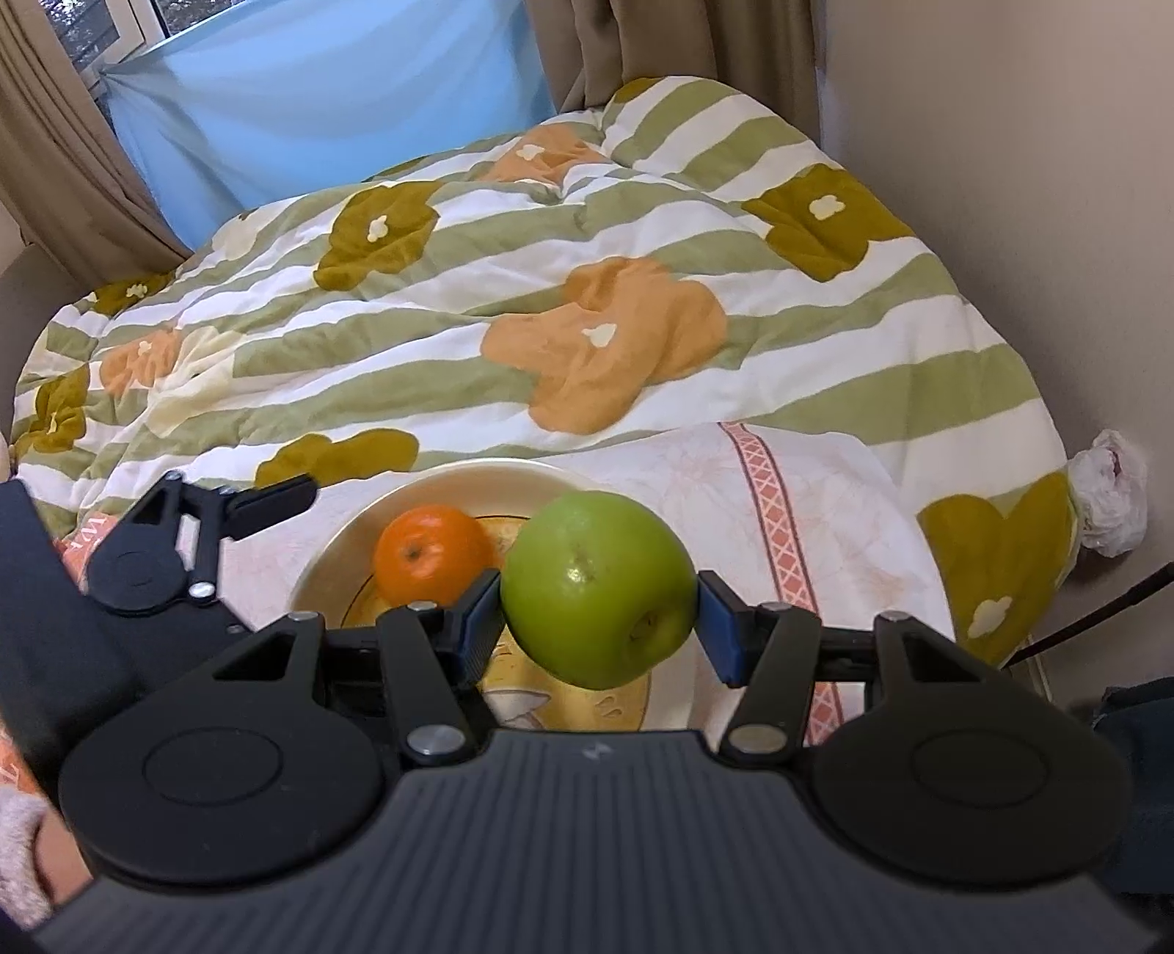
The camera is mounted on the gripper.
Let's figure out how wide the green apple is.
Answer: Approximately 45mm
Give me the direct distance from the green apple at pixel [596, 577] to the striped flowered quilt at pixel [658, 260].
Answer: Approximately 603mm
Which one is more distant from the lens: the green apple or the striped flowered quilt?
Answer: The striped flowered quilt
